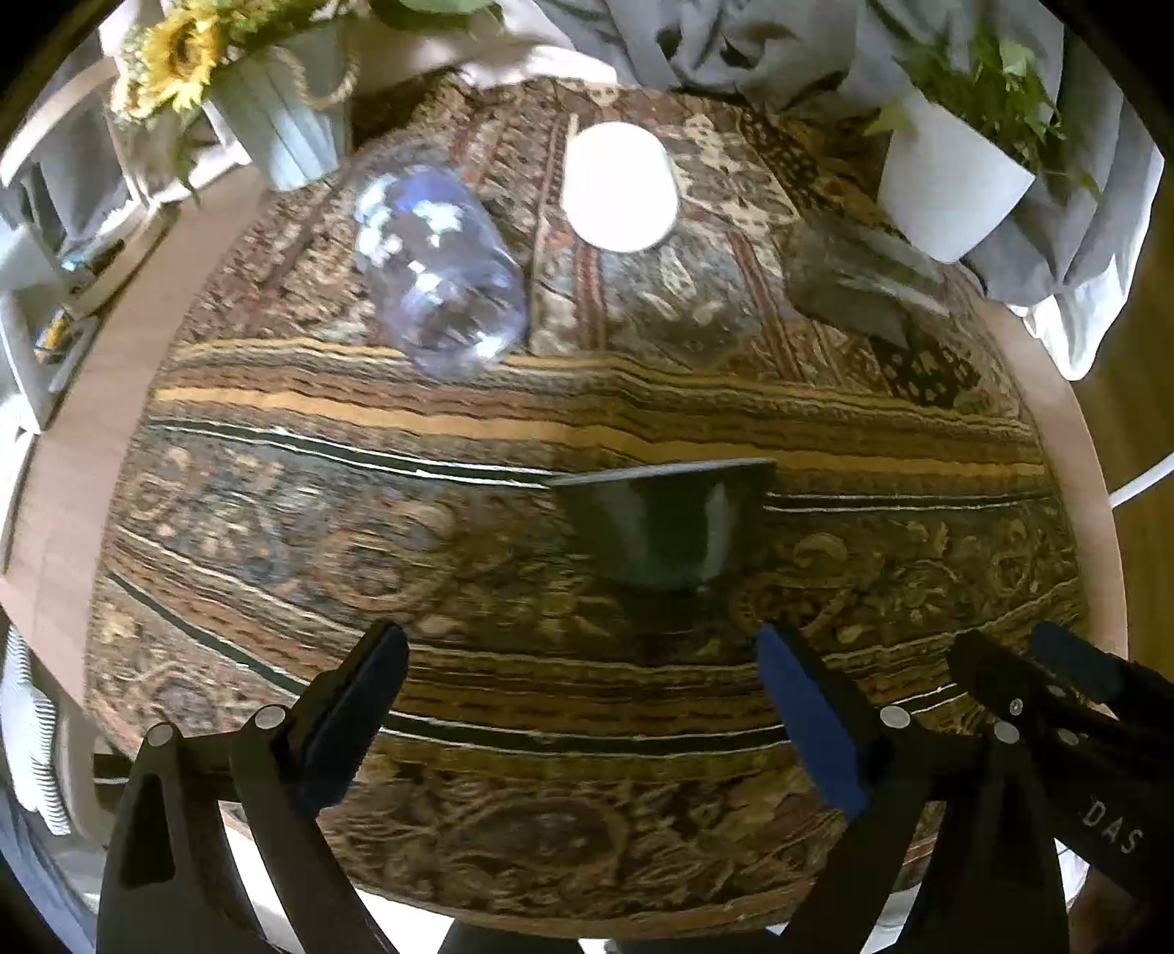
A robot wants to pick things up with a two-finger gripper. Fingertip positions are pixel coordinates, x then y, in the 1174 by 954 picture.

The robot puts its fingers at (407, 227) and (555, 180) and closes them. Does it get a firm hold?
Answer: No

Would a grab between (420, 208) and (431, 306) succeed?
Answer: No

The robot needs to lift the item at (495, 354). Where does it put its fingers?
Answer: [[340, 288], [507, 220]]

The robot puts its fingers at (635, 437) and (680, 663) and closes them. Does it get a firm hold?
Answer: Yes

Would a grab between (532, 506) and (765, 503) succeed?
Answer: Yes

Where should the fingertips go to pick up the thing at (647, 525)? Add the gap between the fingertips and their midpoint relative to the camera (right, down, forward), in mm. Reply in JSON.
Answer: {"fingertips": [[533, 509], [758, 536]], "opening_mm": 78, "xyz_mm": [23, 9, 149]}

